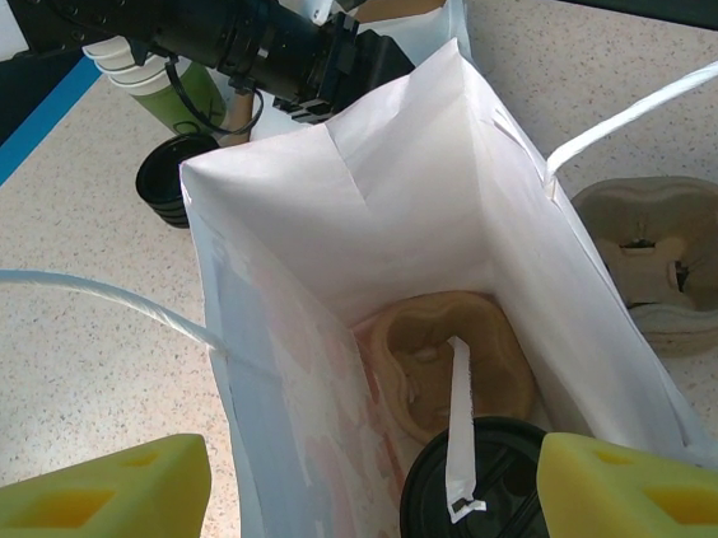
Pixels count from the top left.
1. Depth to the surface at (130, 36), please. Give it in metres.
0.272
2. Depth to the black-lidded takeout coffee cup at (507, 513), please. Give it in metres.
0.208
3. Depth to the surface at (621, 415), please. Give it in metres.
0.152
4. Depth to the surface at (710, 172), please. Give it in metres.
0.397
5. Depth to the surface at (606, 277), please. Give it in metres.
0.125
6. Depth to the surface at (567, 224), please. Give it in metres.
0.139
